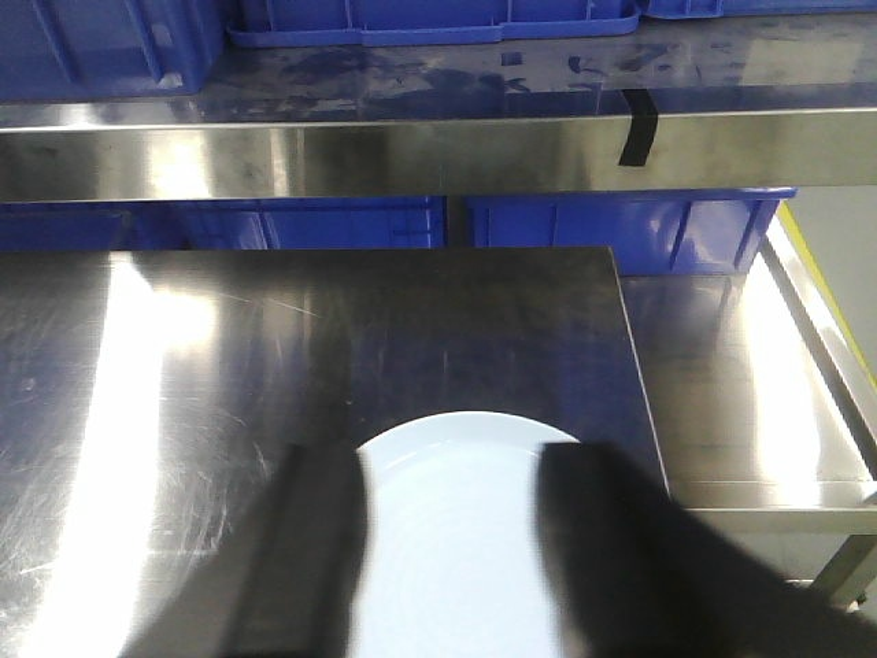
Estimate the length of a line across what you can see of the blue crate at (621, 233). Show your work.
Real span ≈ 44.1 cm
Edge pixels: (472, 237), (764, 230)
Span in pixels = sqrt((764 - 472)^2 + (237 - 230)^2) = 292 px
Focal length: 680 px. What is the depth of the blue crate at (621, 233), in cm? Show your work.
Depth = focal length * real span / span in pixels = 680 * 44.1 / 292 = 102.7 cm
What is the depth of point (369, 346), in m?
0.441
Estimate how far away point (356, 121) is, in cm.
44.7
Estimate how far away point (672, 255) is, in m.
1.057
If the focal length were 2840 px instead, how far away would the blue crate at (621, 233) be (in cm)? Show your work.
Depth = focal length * real span / span in pixels = 2840 * 44.1 / 292 = 428.9 cm
